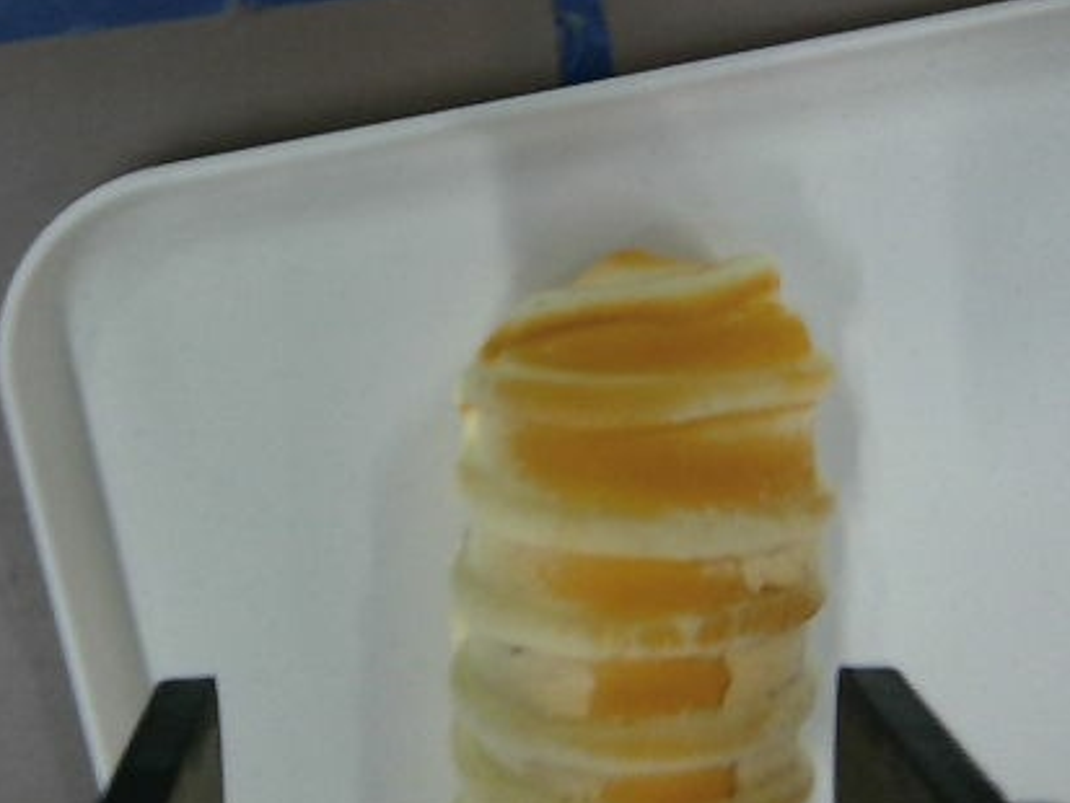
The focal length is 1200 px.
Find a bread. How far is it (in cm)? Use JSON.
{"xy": [638, 472], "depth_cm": 19.5}
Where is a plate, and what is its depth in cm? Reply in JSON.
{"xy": [1001, 195], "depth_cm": 23.1}
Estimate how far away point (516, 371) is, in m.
0.202
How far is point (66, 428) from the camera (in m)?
0.225
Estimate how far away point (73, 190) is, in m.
0.223
